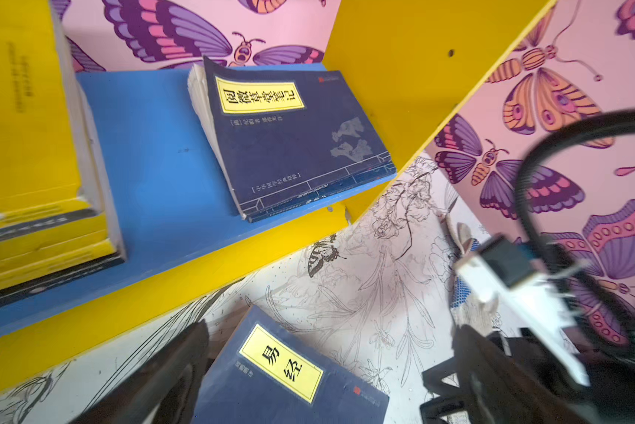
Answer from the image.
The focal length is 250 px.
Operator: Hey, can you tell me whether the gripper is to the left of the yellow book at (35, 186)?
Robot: No
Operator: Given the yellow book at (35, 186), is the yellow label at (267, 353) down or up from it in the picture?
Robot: Down
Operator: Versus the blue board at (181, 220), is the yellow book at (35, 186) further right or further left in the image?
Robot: Left
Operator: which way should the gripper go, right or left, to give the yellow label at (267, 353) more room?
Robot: Right
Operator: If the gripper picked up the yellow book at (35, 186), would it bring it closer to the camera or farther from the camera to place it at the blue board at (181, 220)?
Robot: Farther
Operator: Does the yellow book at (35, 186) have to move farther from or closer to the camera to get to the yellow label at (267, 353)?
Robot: Farther
